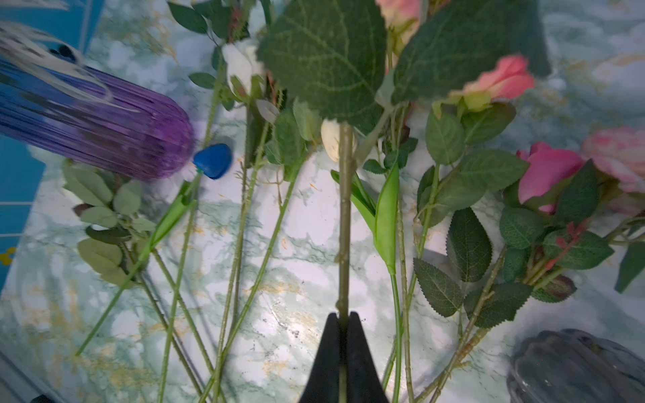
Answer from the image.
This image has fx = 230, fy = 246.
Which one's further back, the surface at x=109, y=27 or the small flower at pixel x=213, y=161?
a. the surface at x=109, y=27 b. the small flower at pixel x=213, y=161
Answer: a
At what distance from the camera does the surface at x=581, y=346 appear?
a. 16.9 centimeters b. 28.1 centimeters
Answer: a
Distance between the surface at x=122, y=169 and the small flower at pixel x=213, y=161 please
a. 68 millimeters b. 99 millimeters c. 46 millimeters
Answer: b
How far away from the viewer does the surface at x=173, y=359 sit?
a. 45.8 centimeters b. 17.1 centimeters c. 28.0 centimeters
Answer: c
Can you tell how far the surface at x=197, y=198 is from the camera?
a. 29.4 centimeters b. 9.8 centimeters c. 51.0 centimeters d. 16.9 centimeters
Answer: a
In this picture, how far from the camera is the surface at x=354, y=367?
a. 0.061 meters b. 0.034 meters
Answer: a
